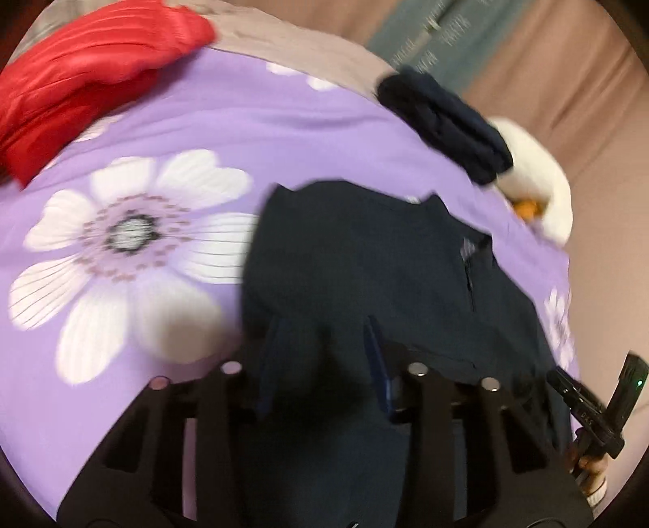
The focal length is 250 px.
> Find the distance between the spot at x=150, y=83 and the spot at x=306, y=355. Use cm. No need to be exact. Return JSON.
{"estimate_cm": 47}
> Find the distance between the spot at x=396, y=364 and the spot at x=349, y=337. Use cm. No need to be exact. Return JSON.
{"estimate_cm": 11}
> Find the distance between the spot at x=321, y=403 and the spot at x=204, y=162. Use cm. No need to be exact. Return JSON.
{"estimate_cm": 28}
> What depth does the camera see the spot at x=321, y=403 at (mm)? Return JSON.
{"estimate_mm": 152}
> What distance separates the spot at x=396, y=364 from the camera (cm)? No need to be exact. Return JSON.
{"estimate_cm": 8}
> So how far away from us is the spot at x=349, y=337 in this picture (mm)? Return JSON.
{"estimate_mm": 191}
